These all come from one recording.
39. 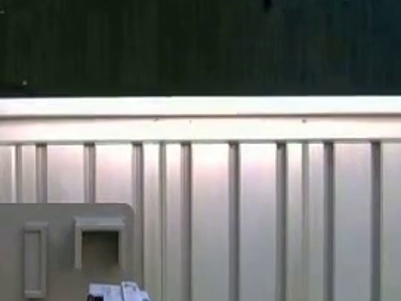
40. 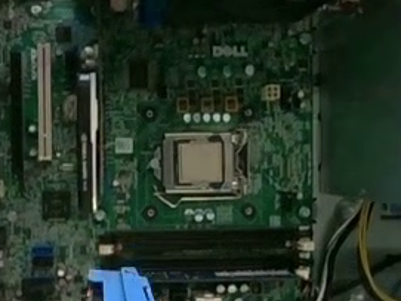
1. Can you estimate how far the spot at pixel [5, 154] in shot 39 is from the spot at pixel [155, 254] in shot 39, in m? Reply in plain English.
approx 0.15 meters
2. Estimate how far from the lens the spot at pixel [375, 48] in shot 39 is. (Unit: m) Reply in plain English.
Estimated at 1.40 meters.
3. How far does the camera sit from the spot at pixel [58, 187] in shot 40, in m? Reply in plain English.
The depth is 0.43 meters.
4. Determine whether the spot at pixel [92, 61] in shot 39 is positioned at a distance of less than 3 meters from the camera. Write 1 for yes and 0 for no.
1
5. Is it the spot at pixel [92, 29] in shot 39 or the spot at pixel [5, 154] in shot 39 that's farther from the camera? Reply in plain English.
The spot at pixel [92, 29] in shot 39, it's more distant.
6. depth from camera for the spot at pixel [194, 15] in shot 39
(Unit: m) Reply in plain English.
Its depth is about 1.32 meters.
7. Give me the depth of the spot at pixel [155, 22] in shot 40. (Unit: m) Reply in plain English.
Its depth is about 0.44 meters.
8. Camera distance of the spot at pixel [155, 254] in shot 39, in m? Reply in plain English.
It's roughly 0.48 meters from the lens.
